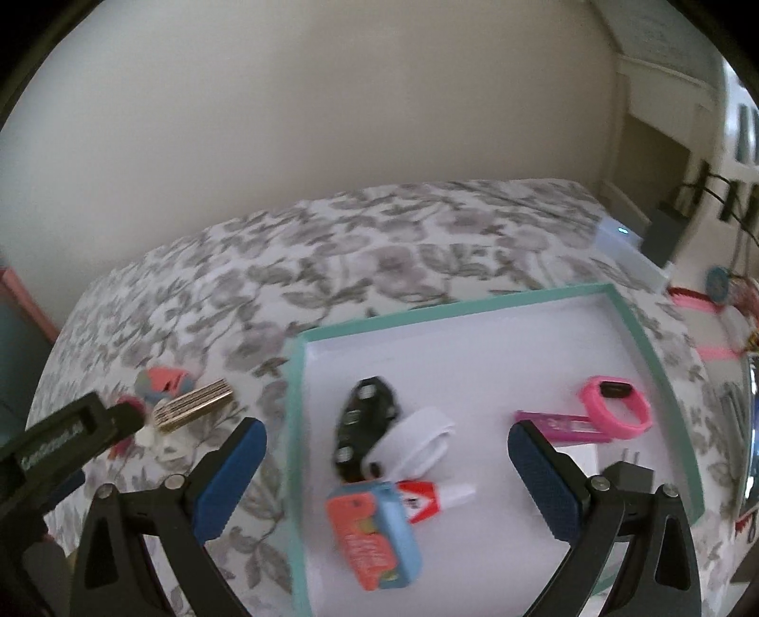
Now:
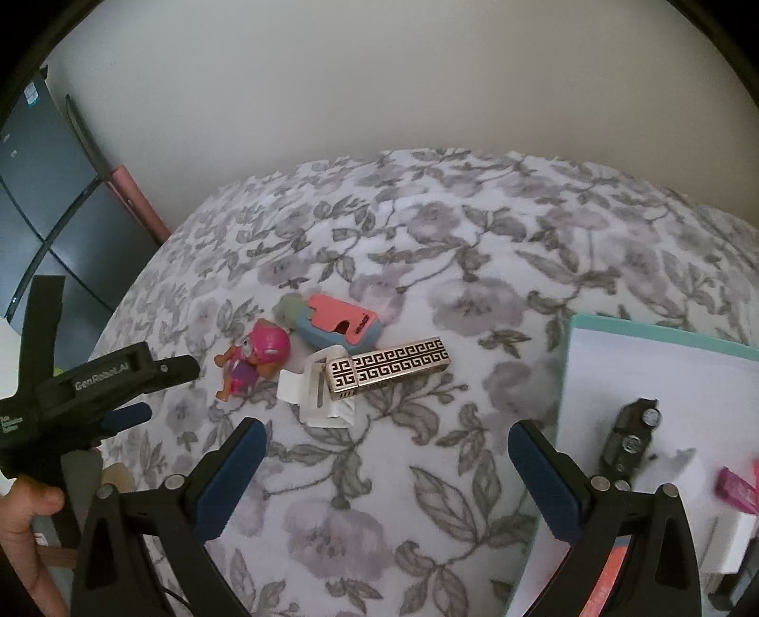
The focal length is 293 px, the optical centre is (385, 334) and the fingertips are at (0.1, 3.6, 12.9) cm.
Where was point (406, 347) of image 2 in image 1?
[201, 389]
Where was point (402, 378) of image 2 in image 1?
[204, 411]
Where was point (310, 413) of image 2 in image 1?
[156, 450]
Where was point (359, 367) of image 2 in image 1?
[171, 409]
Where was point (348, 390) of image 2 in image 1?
[165, 427]
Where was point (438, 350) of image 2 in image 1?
[222, 386]
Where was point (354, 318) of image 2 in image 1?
[173, 378]
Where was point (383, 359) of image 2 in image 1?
[186, 400]
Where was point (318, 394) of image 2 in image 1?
[154, 435]
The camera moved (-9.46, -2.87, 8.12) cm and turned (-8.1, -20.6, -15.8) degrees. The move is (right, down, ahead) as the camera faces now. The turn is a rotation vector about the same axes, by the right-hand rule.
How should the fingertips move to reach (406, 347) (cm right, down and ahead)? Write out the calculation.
In image 1: (201, 389)
Lens distortion: too large to triangulate
Depth: about 18.8 cm
Right of the camera = (x - centre x) * depth / focal length = (406 - 385) * 18.8 / 293 = 1.3 cm
Down from the camera = (y - centre y) * depth / focal length = (347 - 334) * 18.8 / 293 = 0.8 cm
From the fingertips = (right, down, depth) - fingertips = (1.3, 0.8, 18.8) - (0.1, 3.6, 12.9) = (1.2, -2.8, 5.9) cm
If I closed now, would that point be between the fingertips? no
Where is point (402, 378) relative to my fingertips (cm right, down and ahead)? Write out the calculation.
In image 1: (204, 411)
Lens distortion: too large to triangulate
Depth: about 18.2 cm
Right of the camera = (x - centre x) * depth / focal length = (402 - 385) * 18.2 / 293 = 1.1 cm
Down from the camera = (y - centre y) * depth / focal length = (378 - 334) * 18.2 / 293 = 2.7 cm
From the fingertips = (right, down, depth) - fingertips = (1.1, 2.7, 18.2) - (0.1, 3.6, 12.9) = (1.0, -0.9, 5.3) cm
If I closed now, would that point be between the fingertips? no
